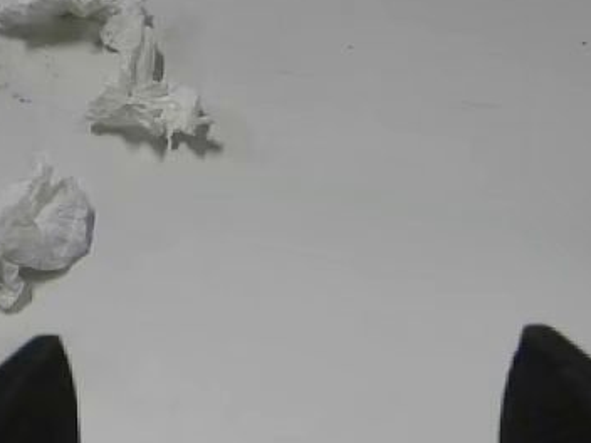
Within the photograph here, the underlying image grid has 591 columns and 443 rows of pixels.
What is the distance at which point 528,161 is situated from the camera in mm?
429

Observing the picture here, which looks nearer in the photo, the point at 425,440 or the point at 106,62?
the point at 425,440

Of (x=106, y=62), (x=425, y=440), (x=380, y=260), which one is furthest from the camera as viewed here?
(x=106, y=62)

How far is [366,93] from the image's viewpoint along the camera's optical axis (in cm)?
45.3

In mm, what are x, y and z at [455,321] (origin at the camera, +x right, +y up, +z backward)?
(71, -45, -366)

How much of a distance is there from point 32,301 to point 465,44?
0.285 metres

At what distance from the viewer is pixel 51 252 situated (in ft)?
1.191

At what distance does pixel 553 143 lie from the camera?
439 millimetres

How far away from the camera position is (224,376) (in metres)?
0.341

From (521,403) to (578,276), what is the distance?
0.292m

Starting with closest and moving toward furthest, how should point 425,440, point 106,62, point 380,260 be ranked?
point 425,440 → point 380,260 → point 106,62

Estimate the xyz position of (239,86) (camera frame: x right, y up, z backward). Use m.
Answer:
(-0.031, 0.074, -0.450)

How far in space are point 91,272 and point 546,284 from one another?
0.208m

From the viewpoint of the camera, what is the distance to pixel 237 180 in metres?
0.409

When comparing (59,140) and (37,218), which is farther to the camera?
(59,140)

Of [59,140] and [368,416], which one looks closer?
[368,416]

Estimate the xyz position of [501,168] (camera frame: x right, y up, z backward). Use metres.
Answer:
(0.106, 0.027, -0.426)

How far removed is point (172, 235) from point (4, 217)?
2.92 inches

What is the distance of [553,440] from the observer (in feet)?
0.336

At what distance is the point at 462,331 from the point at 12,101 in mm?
256

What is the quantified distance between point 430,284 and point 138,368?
13.6 cm

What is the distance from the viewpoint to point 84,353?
34.4 cm

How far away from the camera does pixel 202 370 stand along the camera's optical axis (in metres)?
0.342
